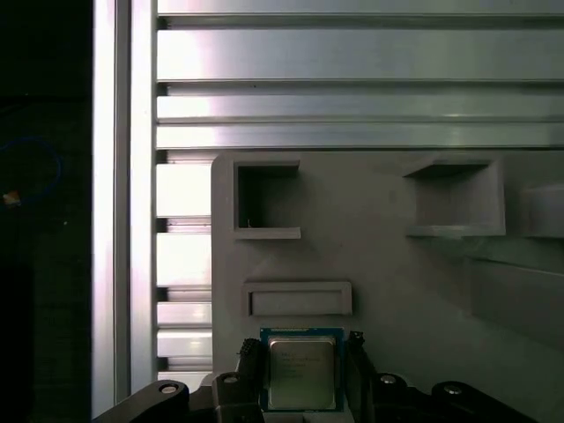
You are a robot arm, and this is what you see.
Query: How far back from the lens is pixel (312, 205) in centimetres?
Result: 20 centimeters from the camera.
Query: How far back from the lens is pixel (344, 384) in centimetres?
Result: 15 centimeters from the camera.
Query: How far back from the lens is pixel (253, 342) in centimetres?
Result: 15 centimeters from the camera.
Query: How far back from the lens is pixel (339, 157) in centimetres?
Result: 20 centimeters from the camera.
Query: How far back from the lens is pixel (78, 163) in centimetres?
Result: 106 centimeters from the camera.
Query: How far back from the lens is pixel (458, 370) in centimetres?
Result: 19 centimeters from the camera.
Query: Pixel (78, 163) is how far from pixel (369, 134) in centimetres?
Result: Looks like 109 centimeters.
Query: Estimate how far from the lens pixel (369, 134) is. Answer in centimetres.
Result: 20 centimeters.
